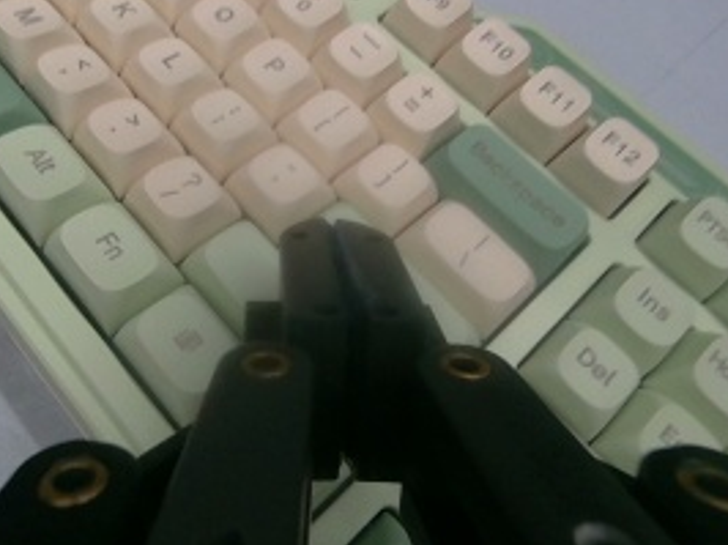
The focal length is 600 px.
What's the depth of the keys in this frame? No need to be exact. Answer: Approximately 5 inches
